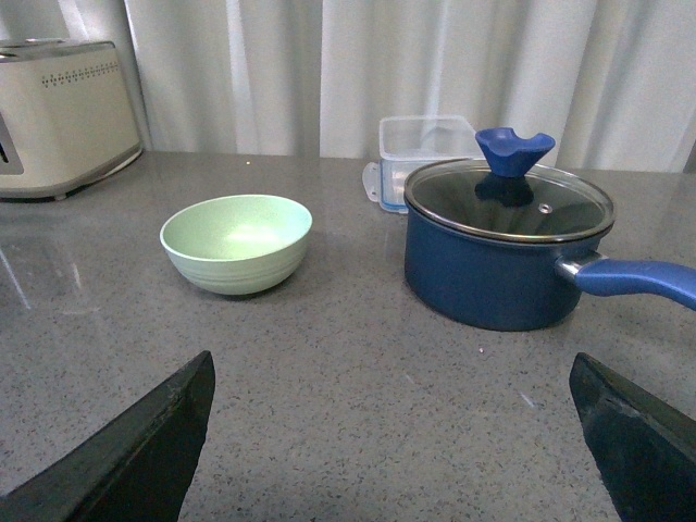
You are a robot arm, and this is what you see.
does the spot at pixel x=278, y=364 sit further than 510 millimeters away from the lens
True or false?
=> false
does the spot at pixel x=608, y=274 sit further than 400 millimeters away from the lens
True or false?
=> false
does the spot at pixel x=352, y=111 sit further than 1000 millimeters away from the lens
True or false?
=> false
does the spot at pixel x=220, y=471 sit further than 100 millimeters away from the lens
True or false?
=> true
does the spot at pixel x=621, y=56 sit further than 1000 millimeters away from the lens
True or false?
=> false
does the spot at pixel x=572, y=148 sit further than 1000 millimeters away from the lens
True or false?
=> false
